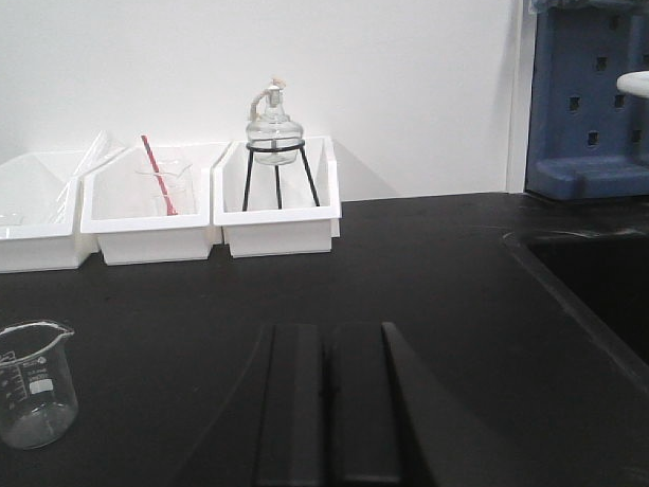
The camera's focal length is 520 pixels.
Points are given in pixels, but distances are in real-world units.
pixel (310, 141) → pixel (505, 428) length - 55.7 cm
straight-line distance pixel (550, 40) to pixel (468, 232) - 31.7 cm
nearer to lens (pixel (468, 232) / pixel (419, 129)) - Pixel (468, 232)
proximity winner pixel (505, 428) vs pixel (503, 468) - Pixel (503, 468)
